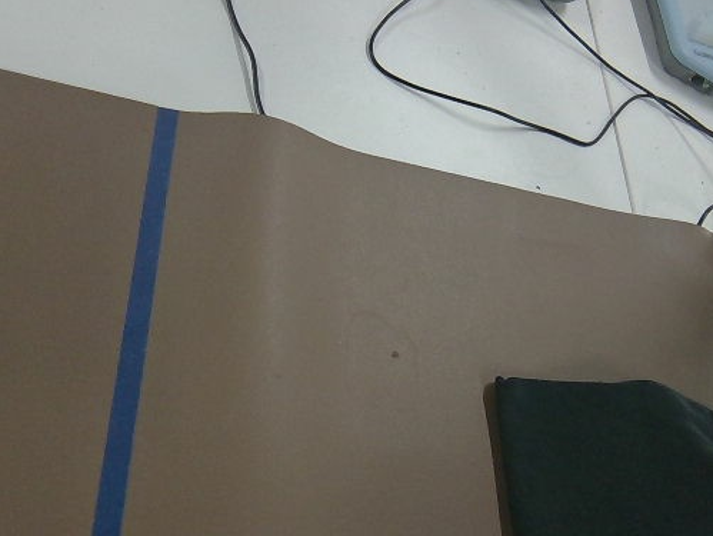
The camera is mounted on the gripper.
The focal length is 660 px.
(1) Which is closest to the camera between the spot at pixel 77,386 and the spot at pixel 663,445? Reply in plain English.
Solution: The spot at pixel 77,386, I think.
(2) Which is closest to the camera between the spot at pixel 47,300 and the spot at pixel 522,438? Reply in plain English.
Solution: The spot at pixel 47,300, I think.
(3) Which is closest to the camera between the spot at pixel 439,419 and the spot at pixel 570,30? Reply in plain English.
Solution: The spot at pixel 439,419, I think.
(4) The spot at pixel 627,493 is how far from the camera (cm)? A rough figure will do. Reply in plain English.
Solution: 33cm from the camera.
(5) What is the direct line distance between the spot at pixel 47,300 and the spot at pixel 522,438 (cm)? A rough figure will do. Reply in plain English.
Solution: Just about 23cm.
(6) Checking: how far is the spot at pixel 570,30 from the spot at pixel 663,445 (cm)? A rough figure will do. Reply in plain English.
Solution: Roughly 47cm in a straight line.
(7) What's the distance between the spot at pixel 77,386 and the spot at pixel 439,419 (cm)? A rough figure will do. Reply in plain English.
Solution: It's about 16cm.
